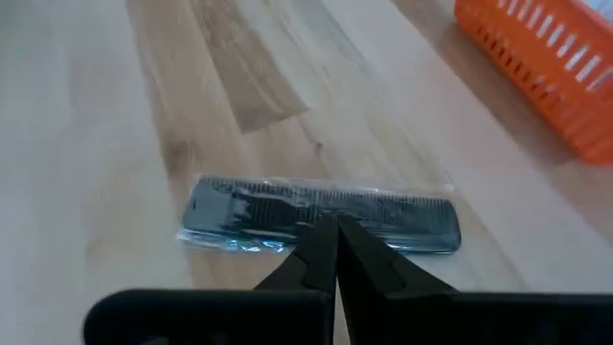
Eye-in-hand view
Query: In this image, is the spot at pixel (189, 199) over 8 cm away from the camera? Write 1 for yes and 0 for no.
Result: 1
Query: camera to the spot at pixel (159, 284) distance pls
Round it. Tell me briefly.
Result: Approximately 14 cm.
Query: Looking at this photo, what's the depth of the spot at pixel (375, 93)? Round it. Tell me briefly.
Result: Close to 18 cm.
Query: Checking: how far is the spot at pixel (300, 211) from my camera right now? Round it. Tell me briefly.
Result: About 15 cm from the camera.
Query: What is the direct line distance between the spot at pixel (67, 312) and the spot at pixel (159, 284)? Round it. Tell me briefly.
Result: Just about 4 cm.
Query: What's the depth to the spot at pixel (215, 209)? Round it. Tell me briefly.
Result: Somewhere near 15 cm.
